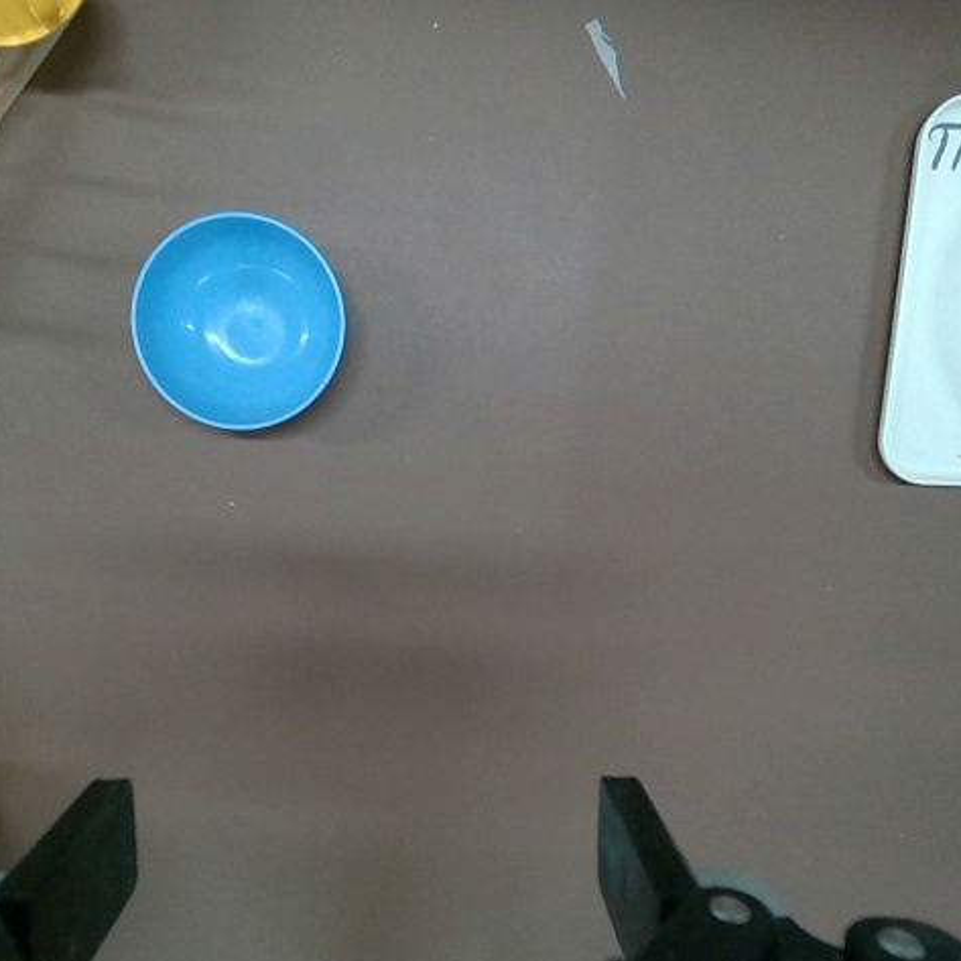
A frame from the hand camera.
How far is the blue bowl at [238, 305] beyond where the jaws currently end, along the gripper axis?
Around 38.3 cm forward.
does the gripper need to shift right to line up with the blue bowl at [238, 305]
no
